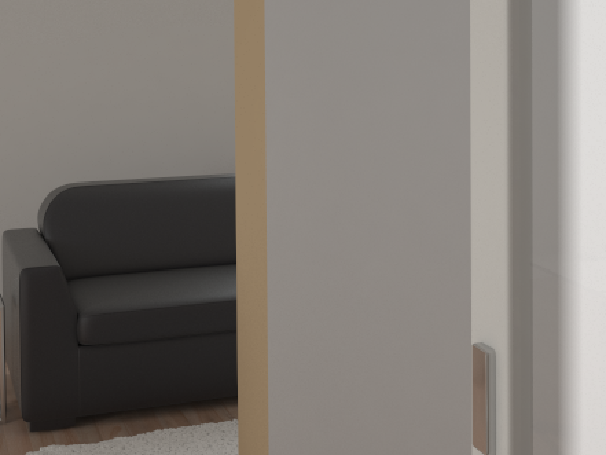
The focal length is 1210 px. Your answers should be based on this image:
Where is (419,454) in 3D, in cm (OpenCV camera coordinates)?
(26, 49, 274)

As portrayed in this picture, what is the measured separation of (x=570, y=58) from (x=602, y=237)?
24 cm

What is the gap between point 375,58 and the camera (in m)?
2.56

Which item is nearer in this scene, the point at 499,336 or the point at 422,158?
the point at 499,336

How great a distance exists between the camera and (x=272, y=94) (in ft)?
8.22

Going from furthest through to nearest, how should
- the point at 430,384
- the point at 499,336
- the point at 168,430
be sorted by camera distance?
the point at 168,430 > the point at 430,384 > the point at 499,336

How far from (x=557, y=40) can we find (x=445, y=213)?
1108 millimetres

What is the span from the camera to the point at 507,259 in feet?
5.71

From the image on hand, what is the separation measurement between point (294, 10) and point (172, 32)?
13.3ft

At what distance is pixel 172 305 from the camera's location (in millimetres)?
4973

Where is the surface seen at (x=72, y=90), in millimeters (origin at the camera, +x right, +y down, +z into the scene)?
(-1187, -713, 6323)

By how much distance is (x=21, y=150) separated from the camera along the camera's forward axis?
6.30m

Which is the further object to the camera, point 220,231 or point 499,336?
point 220,231

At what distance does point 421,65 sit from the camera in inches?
102

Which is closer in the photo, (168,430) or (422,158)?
(422,158)

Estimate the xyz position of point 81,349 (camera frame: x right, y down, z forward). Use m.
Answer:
(-0.85, 0.46, 4.92)

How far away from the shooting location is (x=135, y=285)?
5.25 m

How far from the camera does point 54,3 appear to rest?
622 cm

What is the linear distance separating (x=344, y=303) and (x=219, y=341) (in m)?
2.50

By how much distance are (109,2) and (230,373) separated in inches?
88.1

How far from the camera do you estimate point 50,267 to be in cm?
483

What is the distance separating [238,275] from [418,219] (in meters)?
0.44

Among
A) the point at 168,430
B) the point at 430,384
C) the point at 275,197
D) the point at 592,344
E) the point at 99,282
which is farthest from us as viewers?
the point at 99,282
